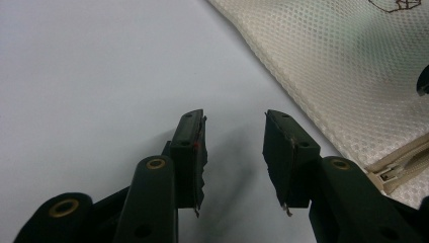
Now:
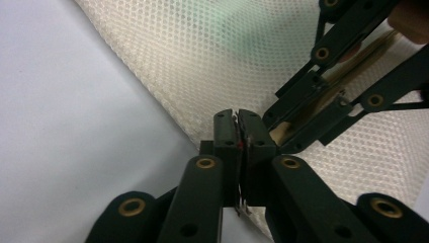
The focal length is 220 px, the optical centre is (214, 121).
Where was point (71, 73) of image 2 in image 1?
[219, 69]
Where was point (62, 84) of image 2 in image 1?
[213, 77]
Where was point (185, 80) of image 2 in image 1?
[314, 83]
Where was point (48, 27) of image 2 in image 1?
[199, 31]
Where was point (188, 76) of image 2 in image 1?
[317, 79]
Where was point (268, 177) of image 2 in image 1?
on the gripper
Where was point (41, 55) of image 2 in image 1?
[197, 52]
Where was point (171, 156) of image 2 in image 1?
hidden
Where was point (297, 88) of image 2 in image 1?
moved
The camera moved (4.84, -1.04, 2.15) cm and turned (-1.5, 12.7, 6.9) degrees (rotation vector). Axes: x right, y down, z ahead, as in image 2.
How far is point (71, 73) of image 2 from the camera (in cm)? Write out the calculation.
In image 1: (219, 69)
Lens distortion: small
With the camera's turn undone = (219, 69) rotated by (1.5, -12.7, -6.9) degrees = (163, 64)
Disparity in x = 163 − 71 = 92 px
Pixels from centre = 163 − 214 = -51 px
Depth = (focal length × move right − pixels from centre × move ahead) ÷ disparity = (220 × 4.84 − (-51) × 2.15) ÷ 92 = (1064.8 − (-109.65)) ÷ 92 = 1174.45 ÷ 92 = 12.8 cm
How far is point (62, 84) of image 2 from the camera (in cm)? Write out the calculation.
In image 1: (213, 77)
Lens distortion: small
With the camera's turn undone = (213, 77) rotated by (1.5, -12.7, -6.9) degrees = (157, 73)
Disparity in x = 157 − 62 = 95 px
Pixels from centre = 157 − 214 = -57 px
Depth = (focal length × move right − pixels from centre × move ahead) ÷ disparity = (220 × 4.84 − (-57) × 2.15) ÷ 95 = (1064.8 − (-122.55)) ÷ 95 = 1187.35 ÷ 95 = 12.5 cm
